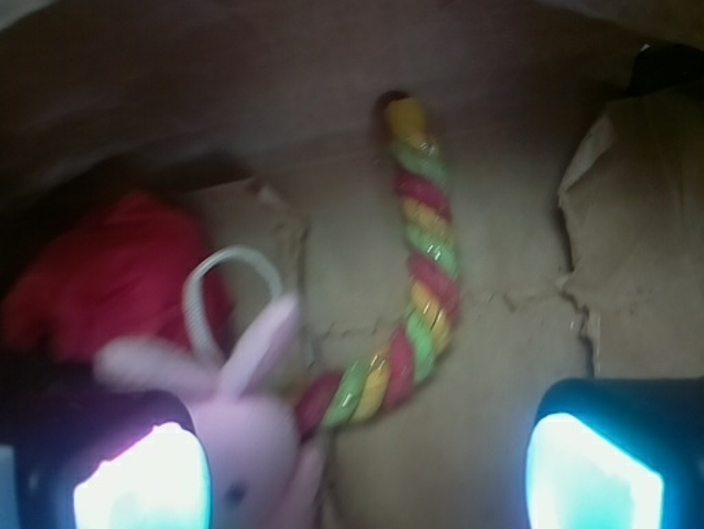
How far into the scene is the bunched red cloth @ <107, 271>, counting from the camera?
The camera sees the bunched red cloth @ <107, 271> at a depth of 15.1 cm.

